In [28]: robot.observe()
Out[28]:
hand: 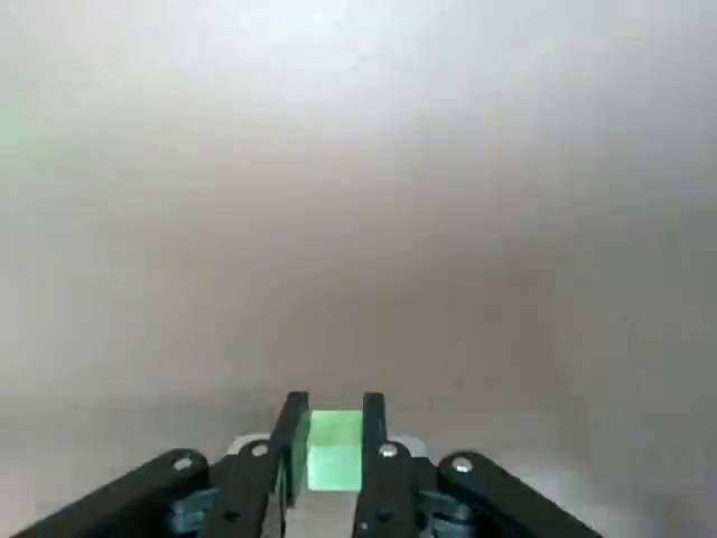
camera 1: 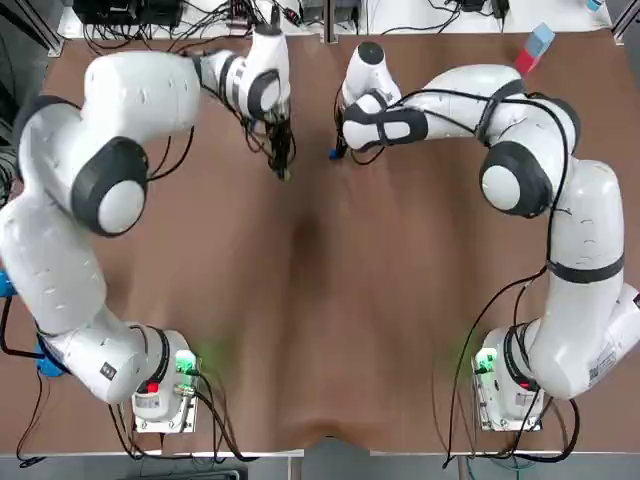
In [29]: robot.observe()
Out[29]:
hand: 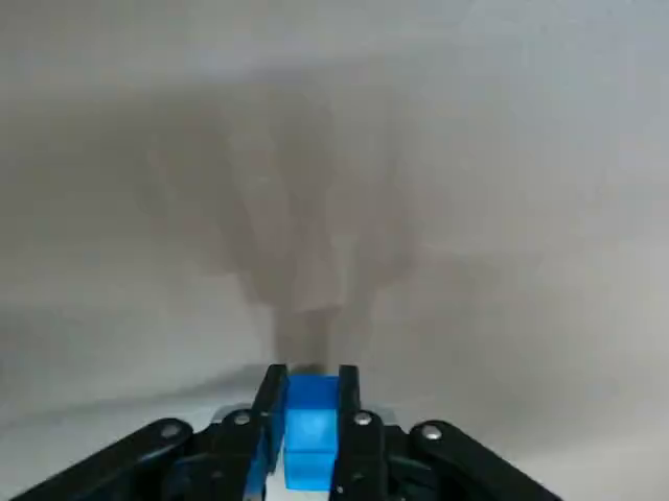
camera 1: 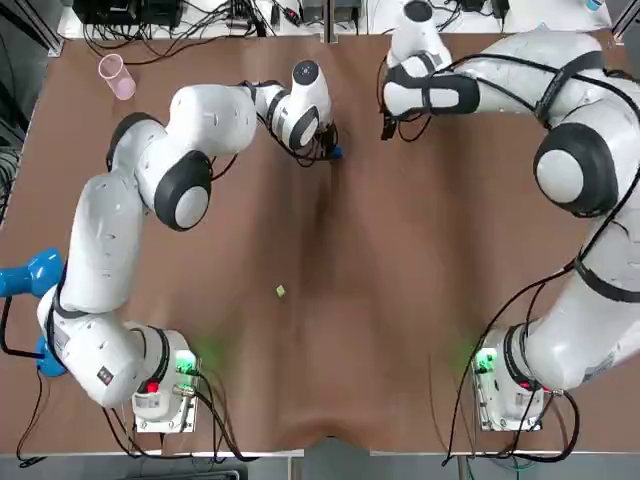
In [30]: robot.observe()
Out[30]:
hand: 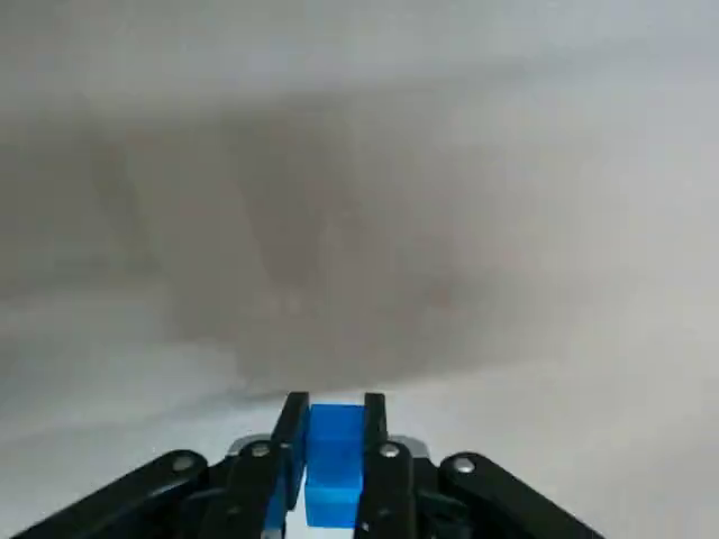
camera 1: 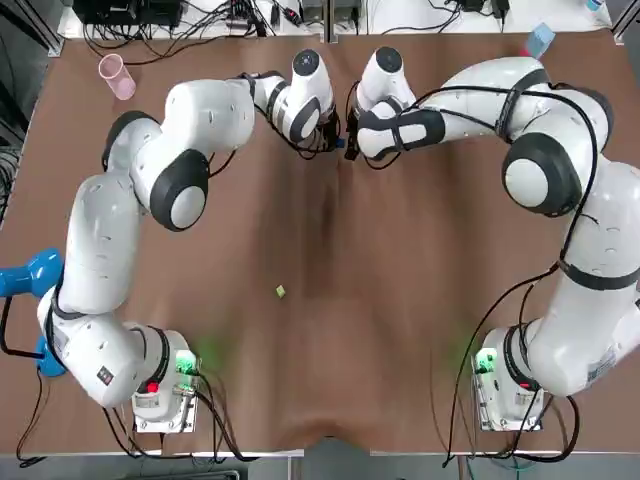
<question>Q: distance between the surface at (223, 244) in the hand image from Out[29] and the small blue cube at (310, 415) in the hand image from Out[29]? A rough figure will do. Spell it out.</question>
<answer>seven centimetres</answer>
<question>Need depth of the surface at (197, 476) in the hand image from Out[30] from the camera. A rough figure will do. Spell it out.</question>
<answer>ten centimetres</answer>
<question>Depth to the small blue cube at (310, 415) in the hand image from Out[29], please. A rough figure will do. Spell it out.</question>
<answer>thirteen centimetres</answer>
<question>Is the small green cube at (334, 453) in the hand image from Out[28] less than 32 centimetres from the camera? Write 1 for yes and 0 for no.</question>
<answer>1</answer>
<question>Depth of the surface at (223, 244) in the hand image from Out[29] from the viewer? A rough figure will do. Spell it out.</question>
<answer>fifteen centimetres</answer>
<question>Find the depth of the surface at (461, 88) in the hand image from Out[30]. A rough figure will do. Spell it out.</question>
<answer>sixteen centimetres</answer>
